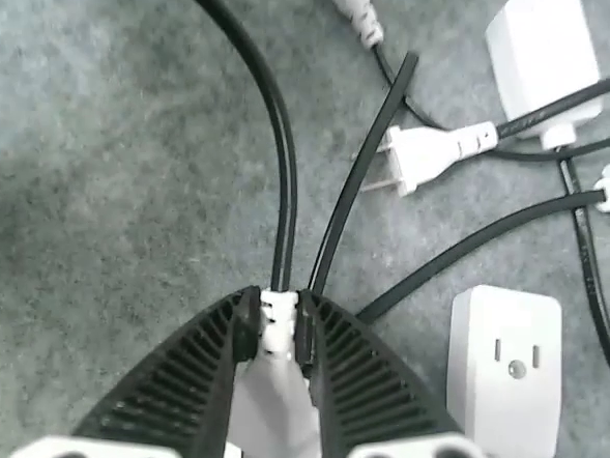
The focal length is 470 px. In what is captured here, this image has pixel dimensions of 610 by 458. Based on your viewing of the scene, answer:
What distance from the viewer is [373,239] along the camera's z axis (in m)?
0.170

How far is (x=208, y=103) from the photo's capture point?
17.8 centimetres

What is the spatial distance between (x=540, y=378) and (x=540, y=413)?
10 mm

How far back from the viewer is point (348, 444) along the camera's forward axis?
3.19 inches

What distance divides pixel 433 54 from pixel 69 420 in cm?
18.8

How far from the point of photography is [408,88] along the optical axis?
18.6 cm

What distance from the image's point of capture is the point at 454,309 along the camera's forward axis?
16.2cm

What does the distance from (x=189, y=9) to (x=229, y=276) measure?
0.354 ft

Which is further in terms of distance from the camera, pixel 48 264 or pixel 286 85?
pixel 286 85

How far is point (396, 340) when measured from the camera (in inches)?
6.40

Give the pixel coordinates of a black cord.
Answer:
(283, 154)

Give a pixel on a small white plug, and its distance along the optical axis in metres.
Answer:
(276, 325), 0.128 metres

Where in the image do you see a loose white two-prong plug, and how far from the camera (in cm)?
(424, 154), 16.7 cm

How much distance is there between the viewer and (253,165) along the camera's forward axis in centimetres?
17.3

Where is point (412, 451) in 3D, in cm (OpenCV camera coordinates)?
(1.7, 3.5, 7.5)

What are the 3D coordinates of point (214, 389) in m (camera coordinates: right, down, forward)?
(-0.018, 0.031, 0.092)

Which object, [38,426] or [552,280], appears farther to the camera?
[552,280]

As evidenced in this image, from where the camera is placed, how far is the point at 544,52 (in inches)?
6.73

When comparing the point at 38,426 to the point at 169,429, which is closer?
the point at 169,429

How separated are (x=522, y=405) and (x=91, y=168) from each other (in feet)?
0.534
